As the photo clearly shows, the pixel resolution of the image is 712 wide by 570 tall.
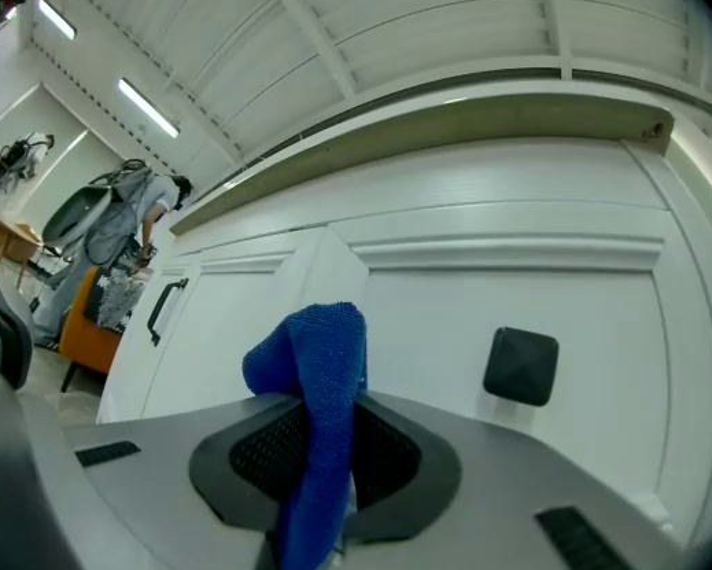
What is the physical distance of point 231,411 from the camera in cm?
6.3

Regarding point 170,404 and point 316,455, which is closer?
point 316,455

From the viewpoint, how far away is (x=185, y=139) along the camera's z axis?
7.337 ft

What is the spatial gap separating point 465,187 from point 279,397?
18.6 cm

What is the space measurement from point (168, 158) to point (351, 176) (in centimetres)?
484.5

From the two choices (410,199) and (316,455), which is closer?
(316,455)

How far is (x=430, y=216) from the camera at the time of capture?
14.2cm

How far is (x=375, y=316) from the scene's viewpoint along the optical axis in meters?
0.129

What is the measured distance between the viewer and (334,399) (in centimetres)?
8.2

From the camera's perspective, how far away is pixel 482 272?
0.375 ft

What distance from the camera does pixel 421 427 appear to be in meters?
0.062

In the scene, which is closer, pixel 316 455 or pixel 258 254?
pixel 316 455

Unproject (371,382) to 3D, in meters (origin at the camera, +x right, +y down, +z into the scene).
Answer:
(0.009, 0.055, 0.111)

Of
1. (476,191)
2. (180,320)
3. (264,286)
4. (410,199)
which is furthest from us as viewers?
(180,320)

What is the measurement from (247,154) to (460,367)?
350.1 centimetres

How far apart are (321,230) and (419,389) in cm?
15.2

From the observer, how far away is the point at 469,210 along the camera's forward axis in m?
0.130

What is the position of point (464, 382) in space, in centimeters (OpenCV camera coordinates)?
(5.5, 4.8, 9.4)

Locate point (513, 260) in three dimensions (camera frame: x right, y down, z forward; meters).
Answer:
(0.092, -0.014, 0.106)

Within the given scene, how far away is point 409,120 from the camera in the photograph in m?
0.170

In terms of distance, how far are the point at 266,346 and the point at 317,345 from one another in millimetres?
32

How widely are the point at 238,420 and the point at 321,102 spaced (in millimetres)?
2665

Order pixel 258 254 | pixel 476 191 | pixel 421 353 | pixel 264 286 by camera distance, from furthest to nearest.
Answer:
pixel 258 254
pixel 264 286
pixel 476 191
pixel 421 353
